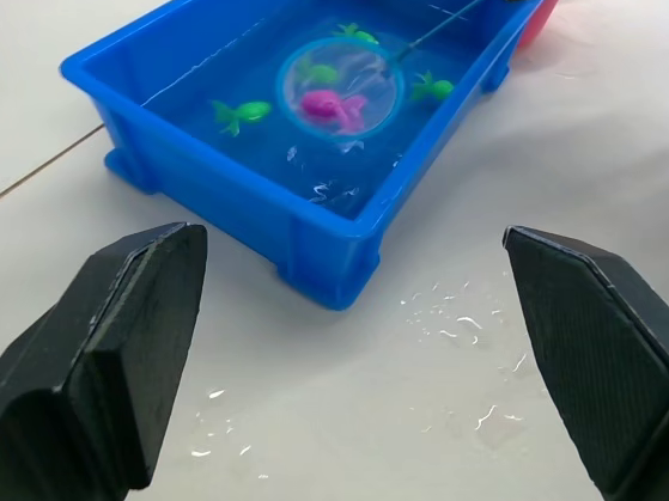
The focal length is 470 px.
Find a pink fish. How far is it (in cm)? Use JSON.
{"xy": [324, 107], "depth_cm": 27.8}
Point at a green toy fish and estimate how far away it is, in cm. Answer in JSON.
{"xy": [348, 29], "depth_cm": 38.1}
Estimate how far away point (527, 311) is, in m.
0.090
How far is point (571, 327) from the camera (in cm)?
7.3
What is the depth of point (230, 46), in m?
0.311
